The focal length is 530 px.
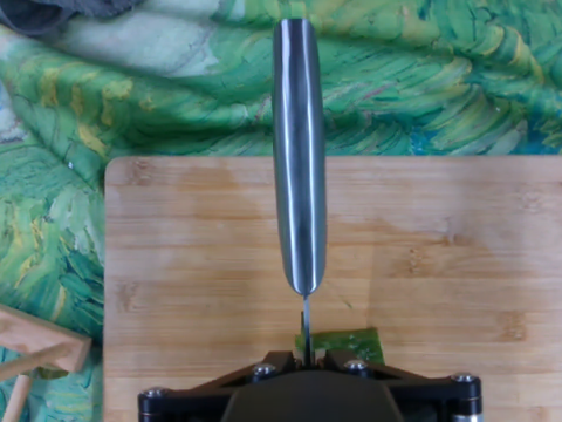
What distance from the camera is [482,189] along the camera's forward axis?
1.094ft

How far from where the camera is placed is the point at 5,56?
329 mm

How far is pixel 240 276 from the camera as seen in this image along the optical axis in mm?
339

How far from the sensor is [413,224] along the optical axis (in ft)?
1.097

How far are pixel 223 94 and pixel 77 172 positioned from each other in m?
0.107

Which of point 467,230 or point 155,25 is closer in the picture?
point 467,230

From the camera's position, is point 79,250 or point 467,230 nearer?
point 467,230

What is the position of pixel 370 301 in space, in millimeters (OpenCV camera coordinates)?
(57, 58, 334)

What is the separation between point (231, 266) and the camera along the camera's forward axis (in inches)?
13.37

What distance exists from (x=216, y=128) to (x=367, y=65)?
10.4 centimetres

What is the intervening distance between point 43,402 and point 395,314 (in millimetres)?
236

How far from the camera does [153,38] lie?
1.173 ft

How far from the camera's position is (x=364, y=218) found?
1.103 ft

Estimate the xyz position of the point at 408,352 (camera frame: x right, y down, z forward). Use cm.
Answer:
(8.1, 9.0, 33.1)

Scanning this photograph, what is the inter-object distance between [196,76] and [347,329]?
191 mm

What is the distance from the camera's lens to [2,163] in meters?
0.365

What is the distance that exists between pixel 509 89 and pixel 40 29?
0.307m

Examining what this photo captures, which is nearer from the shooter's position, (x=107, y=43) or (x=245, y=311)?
(x=245, y=311)

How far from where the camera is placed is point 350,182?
0.338 m

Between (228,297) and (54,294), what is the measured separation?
0.387 ft

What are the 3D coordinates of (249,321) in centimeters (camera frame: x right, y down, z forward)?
(-2.0, 7.0, 33.7)
